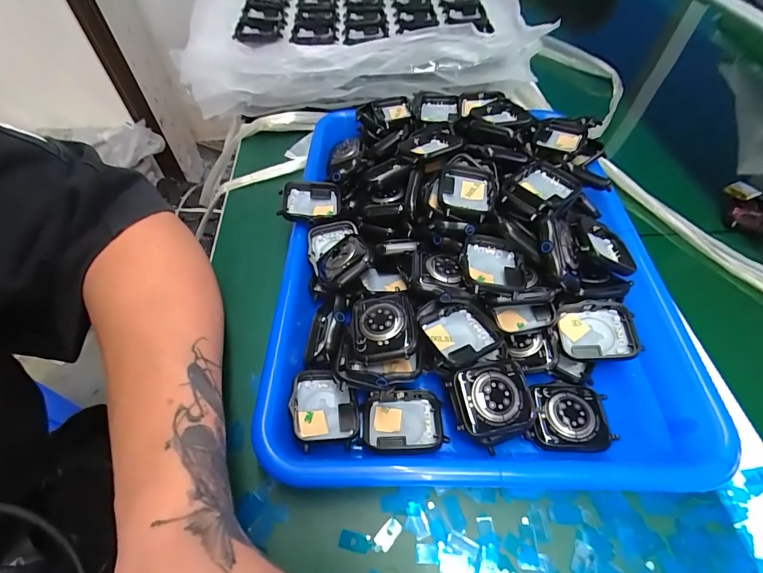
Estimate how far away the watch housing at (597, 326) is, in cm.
23.7
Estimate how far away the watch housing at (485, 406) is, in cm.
20.5
